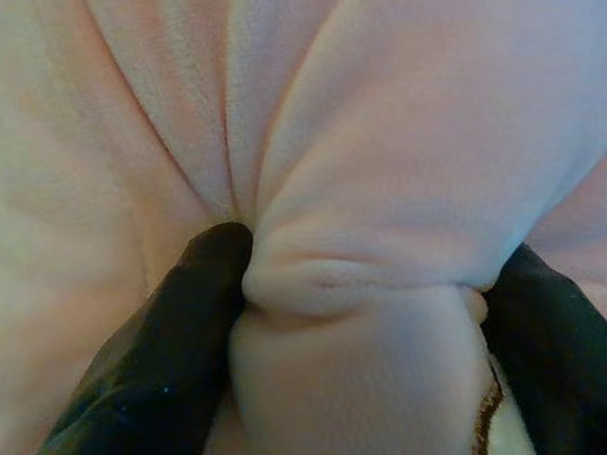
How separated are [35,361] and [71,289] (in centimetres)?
1.4

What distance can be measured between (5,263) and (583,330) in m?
0.10

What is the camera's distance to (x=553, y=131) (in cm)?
6.8

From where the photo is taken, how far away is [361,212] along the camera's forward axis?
66mm

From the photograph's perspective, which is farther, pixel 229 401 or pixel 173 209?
pixel 173 209

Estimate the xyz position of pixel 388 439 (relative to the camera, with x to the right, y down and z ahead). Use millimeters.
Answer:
(11, 28, 61)

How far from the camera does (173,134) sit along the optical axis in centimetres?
8.8

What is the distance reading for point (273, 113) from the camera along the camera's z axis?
0.261 feet

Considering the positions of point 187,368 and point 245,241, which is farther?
point 245,241

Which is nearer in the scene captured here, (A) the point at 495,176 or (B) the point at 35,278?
(A) the point at 495,176

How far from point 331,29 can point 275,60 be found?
1.1 cm

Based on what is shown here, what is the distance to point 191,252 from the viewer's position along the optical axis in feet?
0.29

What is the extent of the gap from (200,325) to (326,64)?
0.04 meters

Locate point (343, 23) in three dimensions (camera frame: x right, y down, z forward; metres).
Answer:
(0.006, -0.031, 0.069)

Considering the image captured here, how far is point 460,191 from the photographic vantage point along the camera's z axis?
66 mm

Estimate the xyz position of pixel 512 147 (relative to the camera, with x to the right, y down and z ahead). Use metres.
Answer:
(0.031, -0.012, 0.066)

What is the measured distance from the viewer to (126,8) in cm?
8.0

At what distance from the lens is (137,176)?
93 mm

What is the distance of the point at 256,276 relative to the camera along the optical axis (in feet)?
0.24

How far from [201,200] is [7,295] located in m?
0.04

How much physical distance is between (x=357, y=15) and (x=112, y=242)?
0.210 ft
